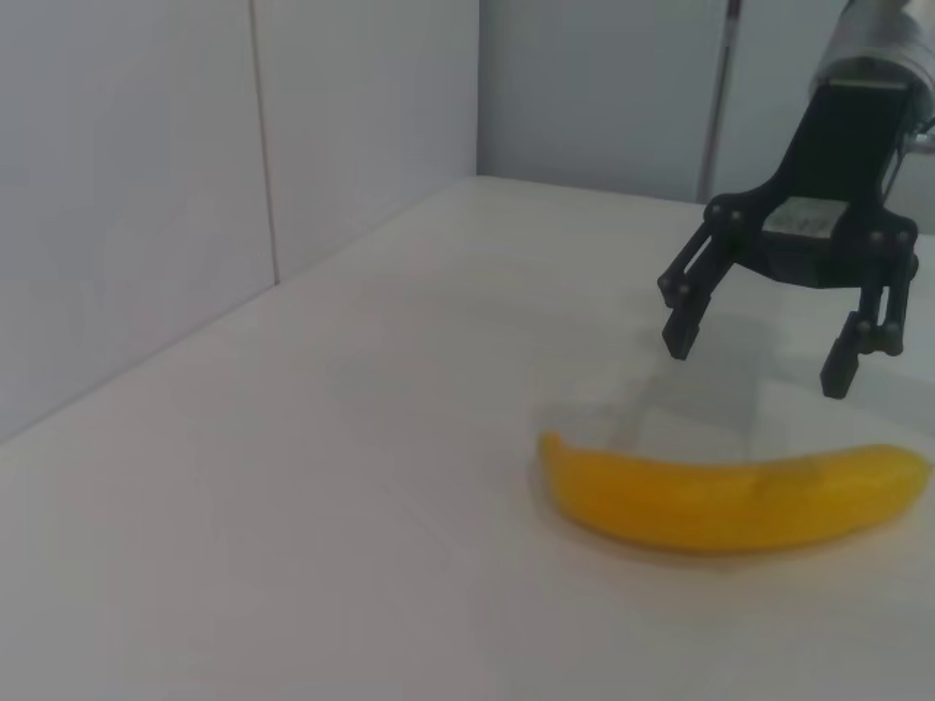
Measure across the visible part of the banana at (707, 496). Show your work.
True size: about 16.6 cm
Edges: (550, 491), (912, 503)
Apparent size = sqrt((912 - 550)^2 + (503 - 491)^2) = 362 px
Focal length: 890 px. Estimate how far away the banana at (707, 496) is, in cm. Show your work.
Distance = focal length * true size / apparent size = 890 * 16.6 / 362 = 40.8 cm
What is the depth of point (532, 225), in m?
0.786
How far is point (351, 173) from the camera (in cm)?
70.7
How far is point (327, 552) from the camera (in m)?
0.389
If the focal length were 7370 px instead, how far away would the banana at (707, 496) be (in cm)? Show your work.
Distance = focal length * true size / apparent size = 7370 * 16.6 / 362 = 338.0 cm
